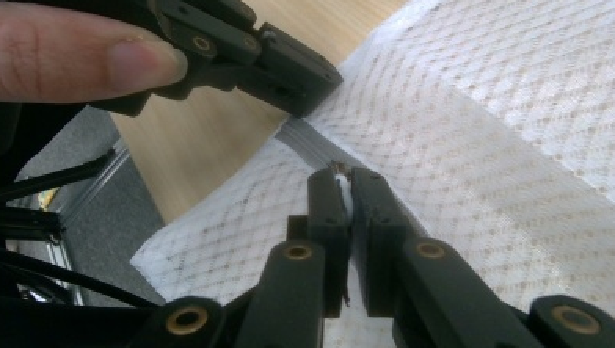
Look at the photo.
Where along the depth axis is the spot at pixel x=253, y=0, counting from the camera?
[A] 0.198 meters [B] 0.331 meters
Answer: A
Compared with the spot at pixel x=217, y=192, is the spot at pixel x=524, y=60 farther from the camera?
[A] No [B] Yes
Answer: A
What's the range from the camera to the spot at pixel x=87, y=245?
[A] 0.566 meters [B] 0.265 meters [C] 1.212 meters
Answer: C
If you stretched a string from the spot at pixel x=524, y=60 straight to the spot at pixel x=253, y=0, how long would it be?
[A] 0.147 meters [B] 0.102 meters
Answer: A
